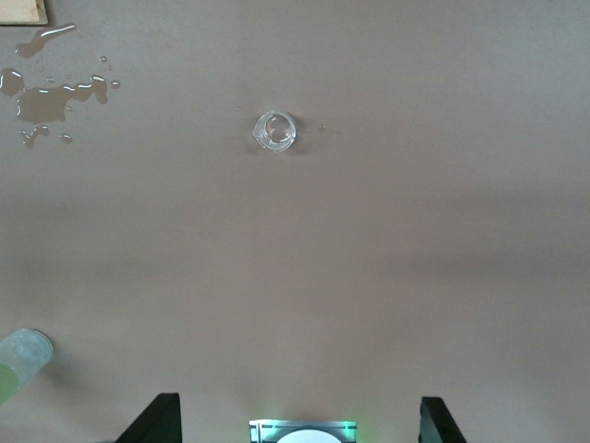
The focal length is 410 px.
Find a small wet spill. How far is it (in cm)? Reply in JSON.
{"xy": [30, 48], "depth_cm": 51.8}
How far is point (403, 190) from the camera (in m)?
0.59
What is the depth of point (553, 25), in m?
0.52
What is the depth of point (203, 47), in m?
0.52
